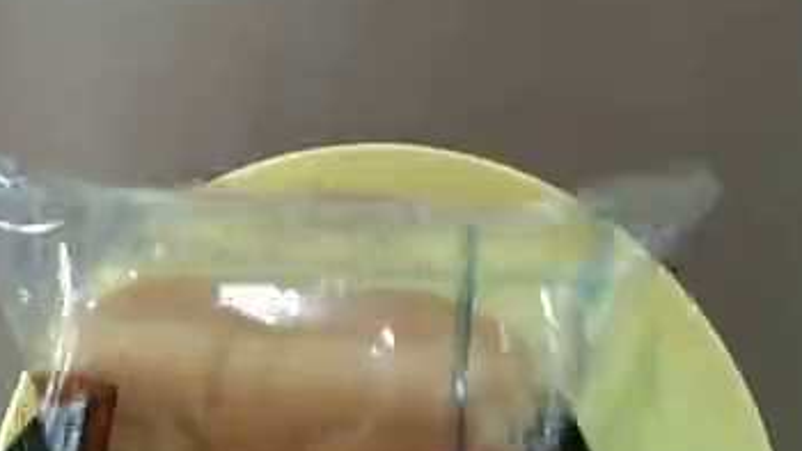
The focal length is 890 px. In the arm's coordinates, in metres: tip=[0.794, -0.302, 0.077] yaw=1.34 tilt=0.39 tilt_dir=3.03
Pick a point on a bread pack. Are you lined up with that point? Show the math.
Bread pack: pixel (289, 436)
Spot straight below the gripper: (314, 415)
Error right in the image ≈ -0.001 m
Error up in the image ≈ -0.002 m
Image right, in the arm's axes = (cos(yaw), sin(yaw)) = (cos(1.34), sin(1.34)) = (0.229, 0.973)
Image up, in the arm's axes = (-sin(yaw), cos(yaw)) = (-0.973, 0.229)
Move = error right * image right + error up * image up = -0.001 * (0.229, 0.973) + (-0.002) * (-0.973, 0.229) = (0.002, -0.001) m
Goal = tip + move = (0.794, -0.302) + (0.002, -0.001) = (0.796, -0.303) m
Distance to move = sqrt(0.002^2 + (-0.001)^2) = 0.002 m
Lined up (within 0.02 m)? 0.002 < 0.02, so yes
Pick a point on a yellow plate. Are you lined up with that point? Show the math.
Yellow plate: pixel (677, 367)
Spot straight below the gripper: (314, 415)
Error right in the image ≈ 0.079 m
Error up in the image ≈ 0.007 m
Image right, in the arm's axes = (cos(yaw), sin(yaw)) = (cos(1.34), sin(1.34)) = (0.229, 0.973)
Image up, in the arm's axes = (-sin(yaw), cos(yaw)) = (-0.973, 0.229)
Move = error right * image right + error up * image up = 0.079 * (0.229, 0.973) + 0.007 * (-0.973, 0.229) = (0.011, 0.078) m
Goal = tip + move = (0.794, -0.302) + (0.011, 0.078) = (0.805, -0.224) m
Distance to move = sqrt(0.011^2 + 0.078^2) = 0.079 m
Lined up (within 0.02 m)? 0.079 >= 0.02, so no
